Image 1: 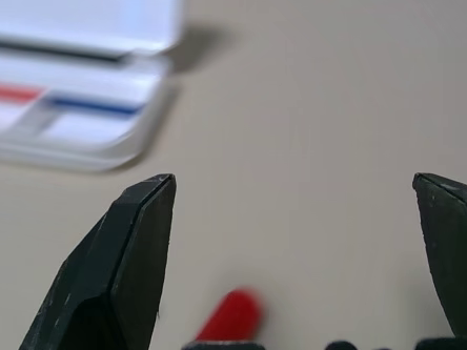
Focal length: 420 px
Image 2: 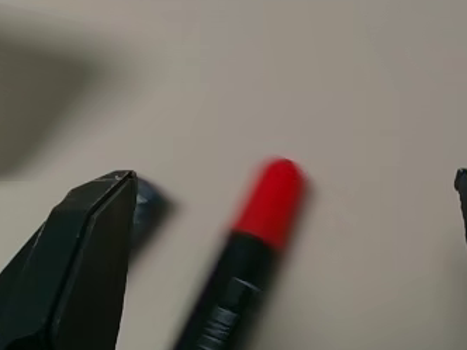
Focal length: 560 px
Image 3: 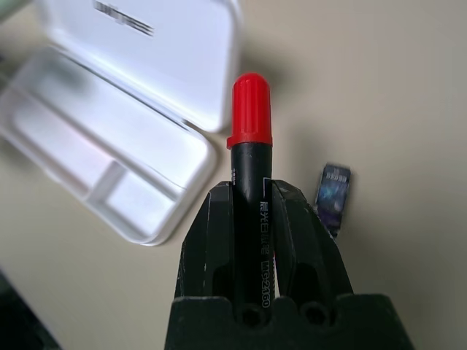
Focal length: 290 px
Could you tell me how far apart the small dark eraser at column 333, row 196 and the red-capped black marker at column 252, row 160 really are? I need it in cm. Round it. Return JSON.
{"estimate_cm": 9}
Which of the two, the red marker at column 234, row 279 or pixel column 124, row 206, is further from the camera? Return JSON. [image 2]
{"estimate": "red marker at column 234, row 279"}
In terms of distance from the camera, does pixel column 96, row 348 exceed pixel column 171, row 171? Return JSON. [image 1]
{"estimate": false}
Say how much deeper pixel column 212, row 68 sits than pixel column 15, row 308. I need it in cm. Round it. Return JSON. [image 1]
{"estimate_cm": 12}
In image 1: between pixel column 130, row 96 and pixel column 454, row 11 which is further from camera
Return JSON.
{"estimate": "pixel column 454, row 11"}
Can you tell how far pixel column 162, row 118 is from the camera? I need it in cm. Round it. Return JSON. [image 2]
{"estimate_cm": 21}
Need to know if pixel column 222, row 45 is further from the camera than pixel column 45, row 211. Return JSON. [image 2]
{"estimate": true}
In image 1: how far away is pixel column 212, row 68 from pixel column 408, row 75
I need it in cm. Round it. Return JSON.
{"estimate_cm": 14}
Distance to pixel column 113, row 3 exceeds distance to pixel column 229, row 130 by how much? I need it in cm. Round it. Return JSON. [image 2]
{"estimate_cm": 4}
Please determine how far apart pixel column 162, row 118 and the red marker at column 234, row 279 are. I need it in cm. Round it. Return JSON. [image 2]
{"estimate_cm": 8}
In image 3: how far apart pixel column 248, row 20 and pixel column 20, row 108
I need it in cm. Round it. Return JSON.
{"estimate_cm": 23}
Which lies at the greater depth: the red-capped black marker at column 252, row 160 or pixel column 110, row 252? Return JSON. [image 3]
{"estimate": "pixel column 110, row 252"}
